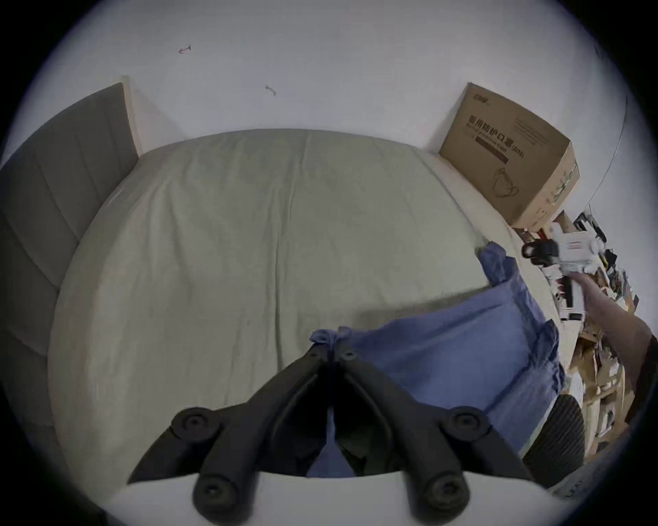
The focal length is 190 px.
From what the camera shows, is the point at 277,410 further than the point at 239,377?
No

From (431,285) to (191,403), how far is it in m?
0.389

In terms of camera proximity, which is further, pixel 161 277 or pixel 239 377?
pixel 161 277

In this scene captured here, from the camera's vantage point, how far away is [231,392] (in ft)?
0.554

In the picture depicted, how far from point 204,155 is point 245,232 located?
39.9cm

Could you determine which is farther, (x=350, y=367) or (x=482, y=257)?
(x=482, y=257)

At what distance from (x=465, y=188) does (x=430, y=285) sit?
0.623m

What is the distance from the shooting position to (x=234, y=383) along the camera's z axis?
17.6 centimetres

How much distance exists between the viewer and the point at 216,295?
0.761 feet

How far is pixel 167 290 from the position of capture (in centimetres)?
21.8

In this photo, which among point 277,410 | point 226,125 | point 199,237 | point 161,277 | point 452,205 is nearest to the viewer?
point 277,410

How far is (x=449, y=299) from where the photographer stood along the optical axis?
294 millimetres

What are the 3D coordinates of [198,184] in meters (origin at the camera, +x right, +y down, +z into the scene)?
(-0.305, -0.185, 0.365)

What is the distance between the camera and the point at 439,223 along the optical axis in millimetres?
420

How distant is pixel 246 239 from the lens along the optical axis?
294 mm

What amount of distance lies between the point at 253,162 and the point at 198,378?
0.489 metres

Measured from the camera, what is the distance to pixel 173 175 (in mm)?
381

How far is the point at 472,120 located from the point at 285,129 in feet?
3.003

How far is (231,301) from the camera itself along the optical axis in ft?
0.761

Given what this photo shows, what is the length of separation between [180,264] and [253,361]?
0.618ft

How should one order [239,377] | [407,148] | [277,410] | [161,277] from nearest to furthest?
1. [277,410]
2. [239,377]
3. [161,277]
4. [407,148]

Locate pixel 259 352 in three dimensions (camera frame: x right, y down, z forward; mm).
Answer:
(-81, 103, 203)

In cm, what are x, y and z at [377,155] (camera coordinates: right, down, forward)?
(17.2, -38.4, 60.9)
